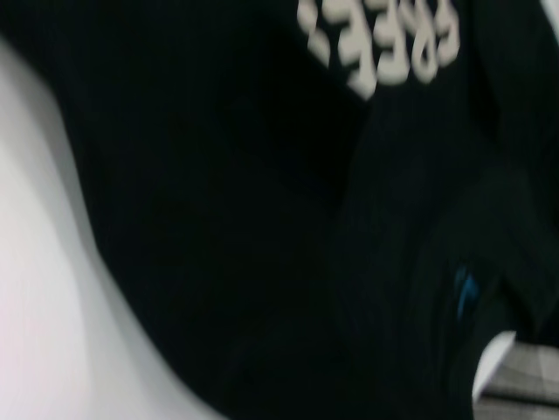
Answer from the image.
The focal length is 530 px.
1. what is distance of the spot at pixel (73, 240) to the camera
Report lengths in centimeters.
17.2 centimeters
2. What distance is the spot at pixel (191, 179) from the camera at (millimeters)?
201 millimeters
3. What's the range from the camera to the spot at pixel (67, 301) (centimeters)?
16.9 centimeters
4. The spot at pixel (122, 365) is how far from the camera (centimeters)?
18.1 centimeters
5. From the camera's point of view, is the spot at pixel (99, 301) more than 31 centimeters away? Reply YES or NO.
NO
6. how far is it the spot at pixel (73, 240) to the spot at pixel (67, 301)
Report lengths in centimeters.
1.9 centimeters
